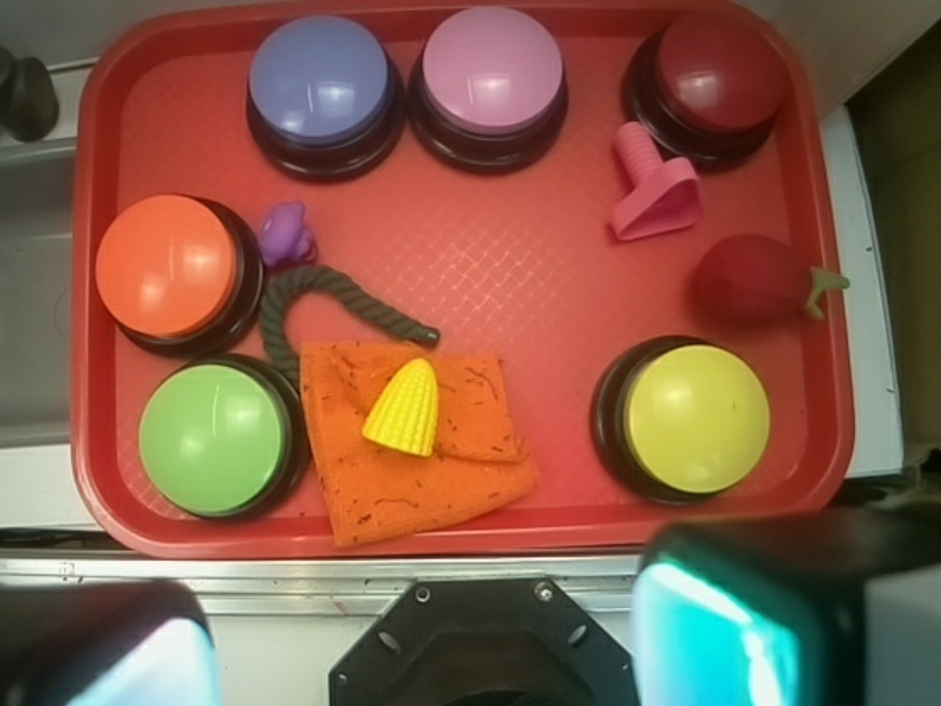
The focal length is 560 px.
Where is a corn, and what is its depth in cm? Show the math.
Position in the image: (404, 412)
Endpoints: (394, 450), (420, 359)
Apparent size = √((420 - 394)² + (450 - 359)²) = 95 px
Actual size ≈ 4.4 cm
Depth = focal length × actual size / apparent size = 560 × 4.4 / 95 = 25.9 cm
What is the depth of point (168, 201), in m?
0.259
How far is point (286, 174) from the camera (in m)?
0.297
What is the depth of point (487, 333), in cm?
29.4
